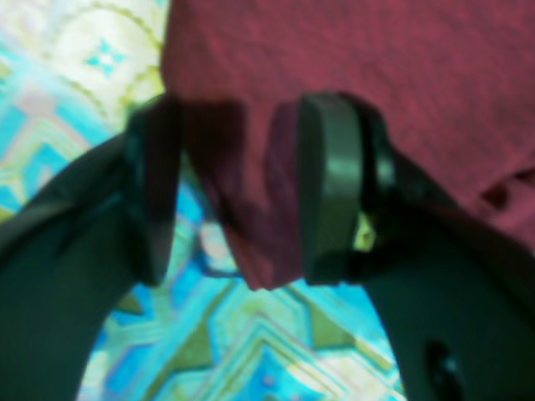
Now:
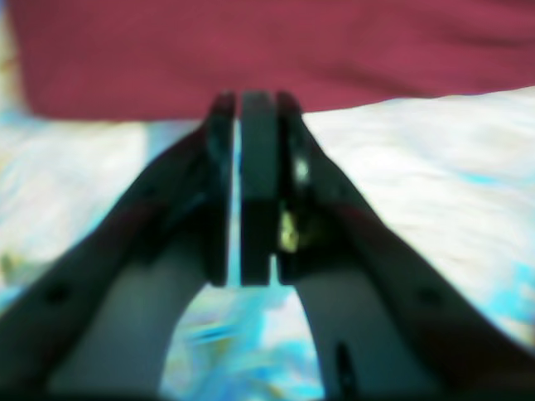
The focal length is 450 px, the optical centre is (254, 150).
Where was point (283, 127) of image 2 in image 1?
on the gripper
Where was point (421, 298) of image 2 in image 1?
on the gripper
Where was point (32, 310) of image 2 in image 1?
on the gripper
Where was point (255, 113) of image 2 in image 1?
on the gripper
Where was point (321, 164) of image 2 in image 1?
on the gripper
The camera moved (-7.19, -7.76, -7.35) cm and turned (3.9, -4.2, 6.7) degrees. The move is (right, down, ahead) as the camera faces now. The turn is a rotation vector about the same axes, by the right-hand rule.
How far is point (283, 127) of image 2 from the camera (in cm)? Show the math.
Same point in image 1: it moves with the camera, so can't triangulate
Estimated depth ≈ 10.0 cm
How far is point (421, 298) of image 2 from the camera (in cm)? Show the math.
Same point in image 1: it moves with the camera, so can't triangulate
Estimated depth ≈ 6.3 cm
